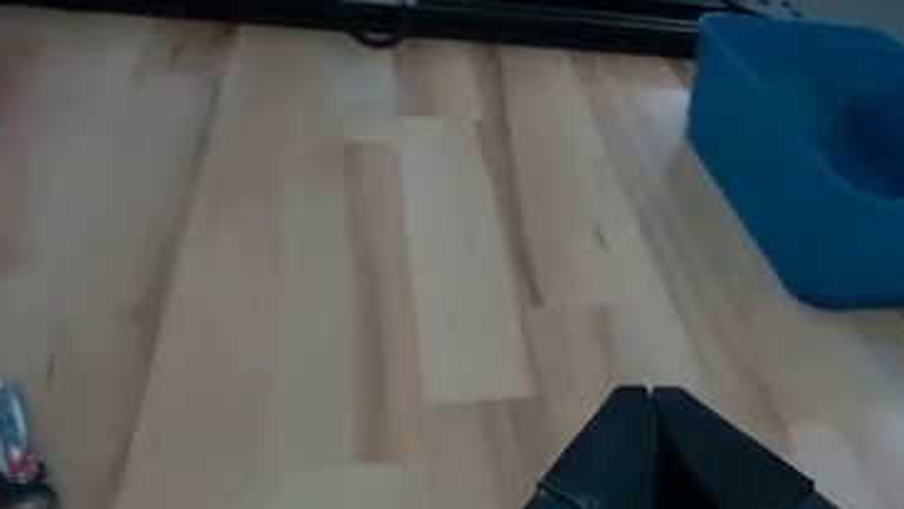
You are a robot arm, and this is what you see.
<question>sideways move needed to align with the blue tray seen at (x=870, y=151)? I need it in centimetres. Just the number. Use signs: + is right.</question>
<answer>17</answer>
<question>What's the approach-axis offset to the blue tray from the fingertips? I need it in centimetres. Just the number.</question>
<answer>39</answer>
